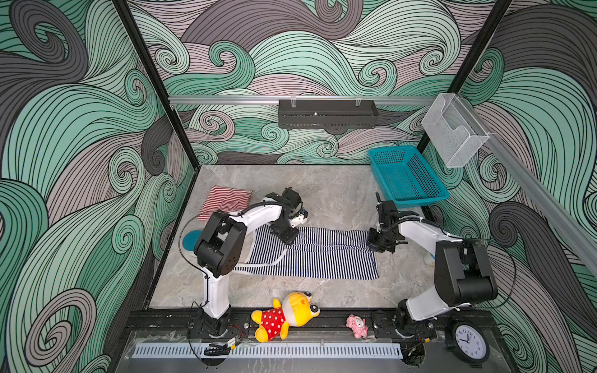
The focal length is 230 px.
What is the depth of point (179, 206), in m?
1.105
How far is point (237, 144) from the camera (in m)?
1.176
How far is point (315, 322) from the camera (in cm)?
73.1
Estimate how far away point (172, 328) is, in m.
0.751
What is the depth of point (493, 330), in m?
0.746
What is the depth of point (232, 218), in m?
0.538
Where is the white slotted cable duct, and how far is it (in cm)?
(309, 350), 71.0 cm
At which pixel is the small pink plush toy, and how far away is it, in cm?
(357, 324), 71.9 cm
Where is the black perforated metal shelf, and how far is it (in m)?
(297, 113), 0.970 m
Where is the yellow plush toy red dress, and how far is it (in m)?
(298, 307), 0.721 m
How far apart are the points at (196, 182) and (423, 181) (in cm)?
113.4
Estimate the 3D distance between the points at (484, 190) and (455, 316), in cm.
44.4
